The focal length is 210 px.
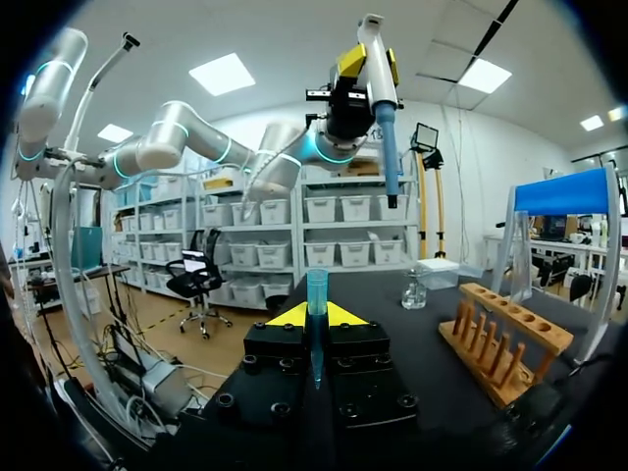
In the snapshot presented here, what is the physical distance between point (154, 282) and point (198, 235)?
1433 mm

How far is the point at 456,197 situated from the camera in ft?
7.236

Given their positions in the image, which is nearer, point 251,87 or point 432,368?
point 432,368

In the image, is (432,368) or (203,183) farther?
(203,183)

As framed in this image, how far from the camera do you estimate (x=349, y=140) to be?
12.92 inches

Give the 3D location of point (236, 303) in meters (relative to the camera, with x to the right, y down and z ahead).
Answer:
(-0.877, 0.806, 2.019)

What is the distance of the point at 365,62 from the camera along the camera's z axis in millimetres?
146

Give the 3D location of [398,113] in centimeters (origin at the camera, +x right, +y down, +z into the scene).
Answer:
(107.4, -153.9, 229.8)

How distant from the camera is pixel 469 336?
9.04 inches

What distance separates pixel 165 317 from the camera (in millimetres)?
1671

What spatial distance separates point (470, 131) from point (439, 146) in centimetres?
71.6

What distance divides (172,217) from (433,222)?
323.3 cm

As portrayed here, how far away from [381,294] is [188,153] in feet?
10.794

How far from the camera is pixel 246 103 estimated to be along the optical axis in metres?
2.339

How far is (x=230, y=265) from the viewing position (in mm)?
2046

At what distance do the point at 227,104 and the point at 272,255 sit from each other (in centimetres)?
215.8

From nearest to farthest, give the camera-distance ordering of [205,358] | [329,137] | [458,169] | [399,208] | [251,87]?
[329,137] < [205,358] < [399,208] < [251,87] < [458,169]

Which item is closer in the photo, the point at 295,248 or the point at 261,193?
the point at 261,193

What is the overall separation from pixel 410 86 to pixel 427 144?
105.3cm

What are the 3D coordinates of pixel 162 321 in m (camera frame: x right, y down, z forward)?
(-1.652, 0.980, 1.573)

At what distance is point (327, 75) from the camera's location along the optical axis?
1884mm

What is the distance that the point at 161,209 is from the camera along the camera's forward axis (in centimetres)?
249.2

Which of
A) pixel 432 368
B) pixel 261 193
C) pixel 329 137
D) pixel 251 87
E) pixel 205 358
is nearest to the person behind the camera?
pixel 432 368
